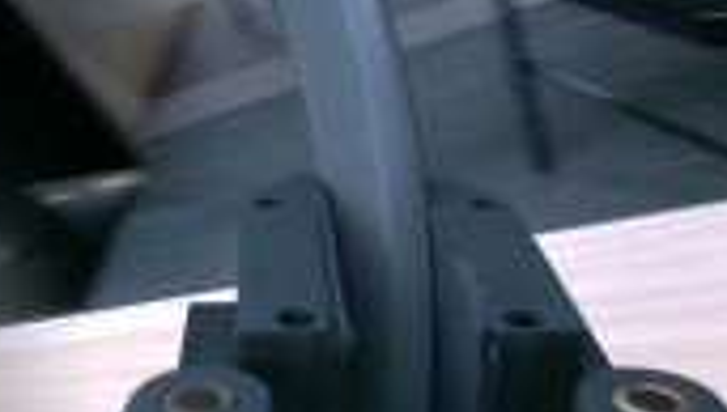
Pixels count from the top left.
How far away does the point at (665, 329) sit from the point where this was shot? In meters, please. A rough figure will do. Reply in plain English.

Along the camera's viewing axis, the point at (665, 329) is 0.37m out.

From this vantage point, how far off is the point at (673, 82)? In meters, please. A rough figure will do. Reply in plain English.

Seen from the camera, the point at (673, 82) lies at a depth of 1.39m.

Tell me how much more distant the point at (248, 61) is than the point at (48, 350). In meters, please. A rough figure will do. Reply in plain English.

Along the optical axis, the point at (248, 61) is offset behind the point at (48, 350) by 1.44m.

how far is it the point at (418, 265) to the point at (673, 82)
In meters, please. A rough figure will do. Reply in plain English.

The direct distance between the point at (418, 265) and the point at (673, 82) works out to 1.38m.

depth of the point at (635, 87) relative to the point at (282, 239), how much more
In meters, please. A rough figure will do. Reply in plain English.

The distance from the camera to the point at (635, 87) minus the distance to the point at (282, 239) comes out to 1.33m.

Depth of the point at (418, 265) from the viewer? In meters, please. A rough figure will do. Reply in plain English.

The point at (418, 265) appears at a camera distance of 0.10m.

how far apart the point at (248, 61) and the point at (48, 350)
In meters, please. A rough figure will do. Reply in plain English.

Measured in 3D, the distance from the point at (248, 61) to the point at (48, 350) is 1.50m.

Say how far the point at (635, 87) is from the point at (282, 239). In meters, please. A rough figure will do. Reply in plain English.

The point at (282, 239) lies at a distance from the point at (635, 87) of about 1.40m.

